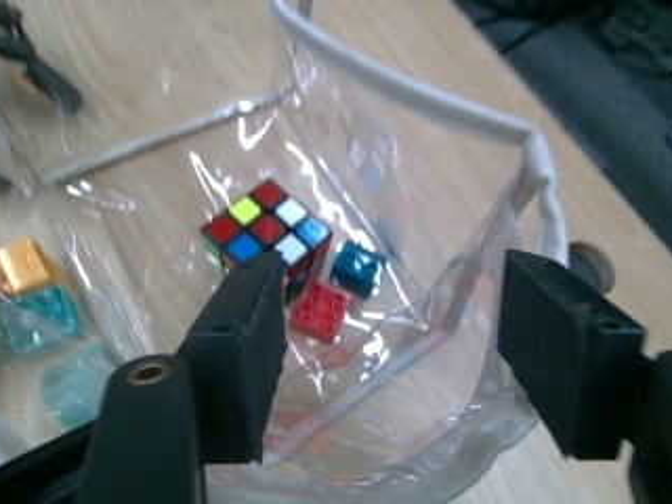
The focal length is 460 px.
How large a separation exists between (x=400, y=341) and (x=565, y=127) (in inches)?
51.99

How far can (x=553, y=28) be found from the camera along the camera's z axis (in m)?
1.566

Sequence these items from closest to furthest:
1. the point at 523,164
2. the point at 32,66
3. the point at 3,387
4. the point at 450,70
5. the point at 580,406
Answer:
the point at 580,406
the point at 523,164
the point at 3,387
the point at 32,66
the point at 450,70

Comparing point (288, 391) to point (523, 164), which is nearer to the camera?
point (523, 164)

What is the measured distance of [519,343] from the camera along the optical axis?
0.091m

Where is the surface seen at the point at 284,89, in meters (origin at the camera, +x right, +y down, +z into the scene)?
(-0.043, -0.139, 0.392)

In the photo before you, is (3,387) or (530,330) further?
(3,387)

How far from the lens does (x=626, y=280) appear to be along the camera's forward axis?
1.191 ft

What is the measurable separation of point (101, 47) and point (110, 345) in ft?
0.847

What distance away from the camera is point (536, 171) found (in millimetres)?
130

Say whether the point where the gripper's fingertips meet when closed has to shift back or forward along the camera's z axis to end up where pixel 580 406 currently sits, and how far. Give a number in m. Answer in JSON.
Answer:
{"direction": "back", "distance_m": 0.042}

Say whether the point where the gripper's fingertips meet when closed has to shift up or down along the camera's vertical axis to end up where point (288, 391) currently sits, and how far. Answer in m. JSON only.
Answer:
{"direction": "down", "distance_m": 0.079}

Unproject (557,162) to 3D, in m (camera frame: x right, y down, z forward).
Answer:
(0.203, -0.082, 0.408)

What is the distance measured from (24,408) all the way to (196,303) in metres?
0.109

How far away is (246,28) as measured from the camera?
0.423 metres

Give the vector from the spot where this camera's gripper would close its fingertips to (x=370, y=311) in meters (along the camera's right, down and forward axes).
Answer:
(0.011, 0.033, 0.207)

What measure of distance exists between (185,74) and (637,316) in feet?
1.371

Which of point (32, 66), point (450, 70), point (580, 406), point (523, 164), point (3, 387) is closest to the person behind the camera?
point (580, 406)

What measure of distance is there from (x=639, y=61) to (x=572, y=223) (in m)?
1.597

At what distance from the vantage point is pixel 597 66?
1.512m

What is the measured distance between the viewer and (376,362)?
0.303m

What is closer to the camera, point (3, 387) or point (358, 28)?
point (3, 387)

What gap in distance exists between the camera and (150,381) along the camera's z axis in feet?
0.219

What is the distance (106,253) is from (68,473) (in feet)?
0.901

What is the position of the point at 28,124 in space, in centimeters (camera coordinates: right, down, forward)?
(-22.9, -9.5, 34.8)

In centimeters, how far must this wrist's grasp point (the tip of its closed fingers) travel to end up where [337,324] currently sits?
18.4

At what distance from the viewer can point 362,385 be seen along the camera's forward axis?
29.3 cm
